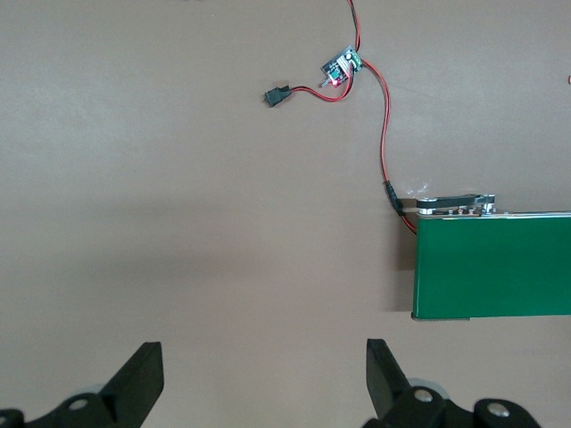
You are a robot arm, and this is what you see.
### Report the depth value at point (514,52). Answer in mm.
493 millimeters.

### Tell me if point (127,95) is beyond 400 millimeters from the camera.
Yes.

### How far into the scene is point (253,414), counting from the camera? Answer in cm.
61.6 centimeters.

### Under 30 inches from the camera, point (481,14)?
Yes.

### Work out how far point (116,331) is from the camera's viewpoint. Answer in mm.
581 millimeters.

